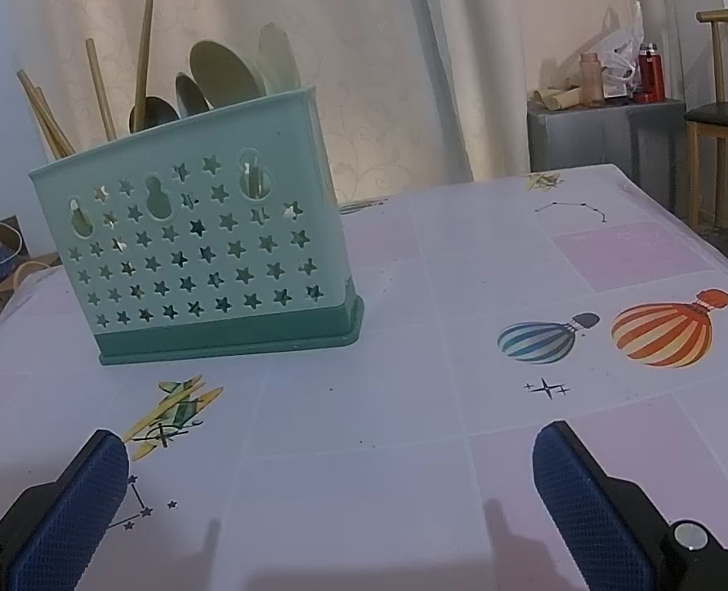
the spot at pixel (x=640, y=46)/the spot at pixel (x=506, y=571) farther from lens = The spot at pixel (x=640, y=46)
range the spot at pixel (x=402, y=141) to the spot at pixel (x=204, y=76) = 123cm
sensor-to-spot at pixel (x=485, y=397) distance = 22cm
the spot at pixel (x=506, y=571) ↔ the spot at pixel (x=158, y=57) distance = 153cm
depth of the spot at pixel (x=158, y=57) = 128cm
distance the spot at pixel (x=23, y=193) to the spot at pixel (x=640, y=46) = 191cm
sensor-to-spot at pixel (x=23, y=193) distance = 119cm
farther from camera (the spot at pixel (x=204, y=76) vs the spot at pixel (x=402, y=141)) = The spot at pixel (x=402, y=141)
